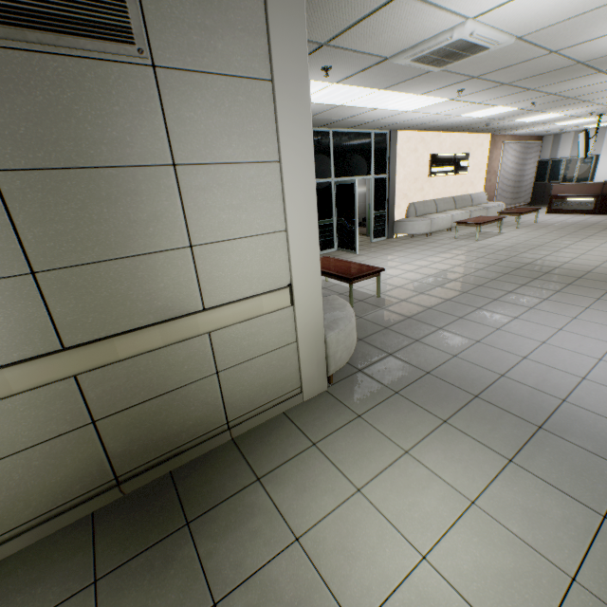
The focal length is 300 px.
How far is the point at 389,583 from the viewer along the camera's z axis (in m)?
1.56

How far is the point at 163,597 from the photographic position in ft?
5.18

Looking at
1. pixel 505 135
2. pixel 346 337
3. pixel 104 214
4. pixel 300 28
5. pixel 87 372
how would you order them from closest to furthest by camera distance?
pixel 104 214 → pixel 87 372 → pixel 300 28 → pixel 346 337 → pixel 505 135

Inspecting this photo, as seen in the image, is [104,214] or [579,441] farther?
[579,441]

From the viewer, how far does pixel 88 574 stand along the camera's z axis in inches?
67.1

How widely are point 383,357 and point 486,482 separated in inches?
64.9

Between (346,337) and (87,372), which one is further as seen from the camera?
(346,337)

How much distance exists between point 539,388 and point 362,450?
73.1 inches

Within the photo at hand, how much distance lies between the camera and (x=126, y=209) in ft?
5.69

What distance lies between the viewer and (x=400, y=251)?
8.51 metres

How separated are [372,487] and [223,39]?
2971 mm

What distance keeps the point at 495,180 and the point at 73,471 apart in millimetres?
16633

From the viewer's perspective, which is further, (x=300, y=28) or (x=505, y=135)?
(x=505, y=135)

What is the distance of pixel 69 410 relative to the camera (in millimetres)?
1831

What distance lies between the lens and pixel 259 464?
7.54 ft

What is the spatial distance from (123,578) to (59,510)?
2.17ft

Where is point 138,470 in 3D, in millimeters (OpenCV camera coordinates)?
(-1183, 1203, 2182)

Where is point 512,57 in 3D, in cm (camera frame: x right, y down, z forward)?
(275, -323, 399)

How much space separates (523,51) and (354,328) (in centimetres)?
413

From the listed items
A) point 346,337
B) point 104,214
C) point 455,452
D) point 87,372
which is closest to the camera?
point 104,214

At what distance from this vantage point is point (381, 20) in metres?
2.79

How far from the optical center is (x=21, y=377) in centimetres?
161

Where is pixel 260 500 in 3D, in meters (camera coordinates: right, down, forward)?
(-0.29, 1.32, 2.03)
